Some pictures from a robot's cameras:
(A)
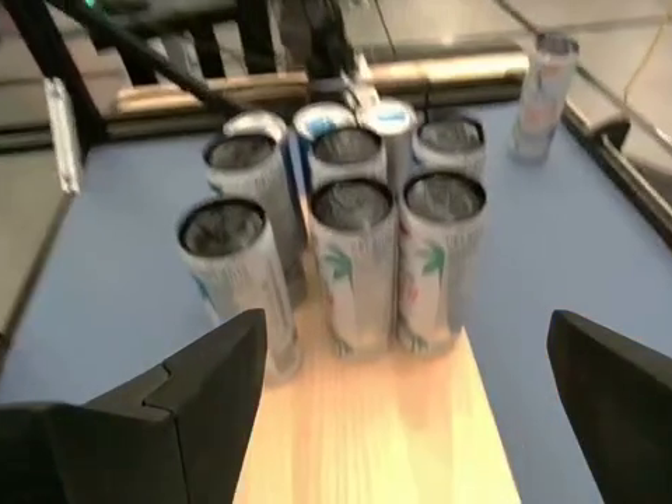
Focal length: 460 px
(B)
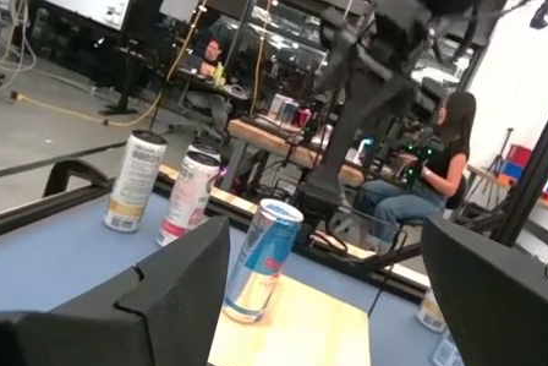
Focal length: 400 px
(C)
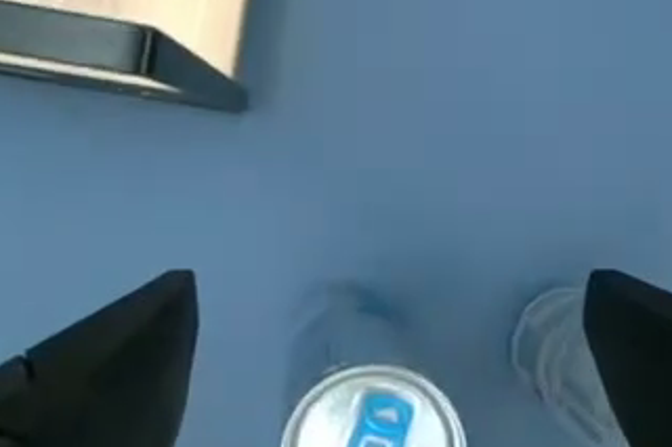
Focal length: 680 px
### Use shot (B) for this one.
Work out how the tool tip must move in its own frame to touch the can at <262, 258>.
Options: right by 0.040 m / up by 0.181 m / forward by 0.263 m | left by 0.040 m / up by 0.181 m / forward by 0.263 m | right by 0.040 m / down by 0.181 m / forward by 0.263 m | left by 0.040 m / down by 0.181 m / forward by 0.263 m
left by 0.040 m / down by 0.181 m / forward by 0.263 m

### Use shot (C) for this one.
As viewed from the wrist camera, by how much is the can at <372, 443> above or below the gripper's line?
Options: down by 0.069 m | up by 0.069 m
down by 0.069 m

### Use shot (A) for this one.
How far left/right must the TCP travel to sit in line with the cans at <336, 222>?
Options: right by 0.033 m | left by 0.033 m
left by 0.033 m

